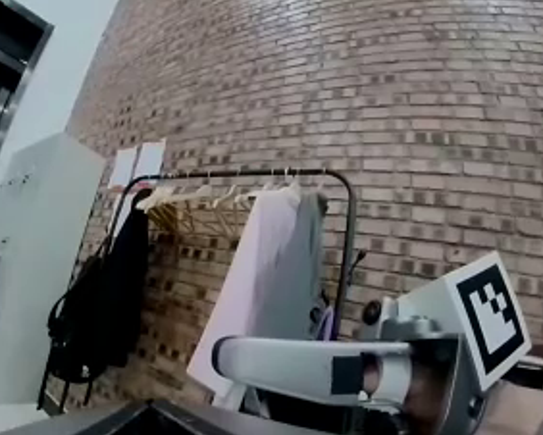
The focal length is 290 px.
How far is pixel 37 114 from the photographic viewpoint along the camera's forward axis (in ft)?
6.773

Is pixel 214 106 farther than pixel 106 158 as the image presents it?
No

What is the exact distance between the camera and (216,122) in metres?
1.575

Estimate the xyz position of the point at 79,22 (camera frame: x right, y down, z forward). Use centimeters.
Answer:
(-180.4, -225.7, 244.4)

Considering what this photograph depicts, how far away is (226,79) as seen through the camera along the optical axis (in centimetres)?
166.0

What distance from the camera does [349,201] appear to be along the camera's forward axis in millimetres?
965

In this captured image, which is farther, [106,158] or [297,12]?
[106,158]

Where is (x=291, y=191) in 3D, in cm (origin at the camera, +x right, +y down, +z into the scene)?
(5.9, -7.5, 89.4)

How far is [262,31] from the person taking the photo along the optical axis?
5.563ft

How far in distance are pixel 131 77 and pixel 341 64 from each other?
162.5 cm

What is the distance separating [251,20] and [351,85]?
894 millimetres

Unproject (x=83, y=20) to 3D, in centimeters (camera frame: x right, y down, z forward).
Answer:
(-178.6, -230.5, 249.1)

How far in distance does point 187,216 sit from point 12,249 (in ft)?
3.729

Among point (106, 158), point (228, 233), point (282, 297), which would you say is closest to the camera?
point (282, 297)

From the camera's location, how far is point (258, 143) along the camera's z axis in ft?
4.679

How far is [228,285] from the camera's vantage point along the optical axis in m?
0.696

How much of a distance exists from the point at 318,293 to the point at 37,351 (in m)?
1.699

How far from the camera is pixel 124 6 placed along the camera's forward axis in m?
2.804

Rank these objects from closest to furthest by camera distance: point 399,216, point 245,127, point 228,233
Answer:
point 399,216, point 228,233, point 245,127

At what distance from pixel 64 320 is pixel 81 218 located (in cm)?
89.0

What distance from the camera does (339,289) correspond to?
862 millimetres

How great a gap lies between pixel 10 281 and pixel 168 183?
110.7 cm
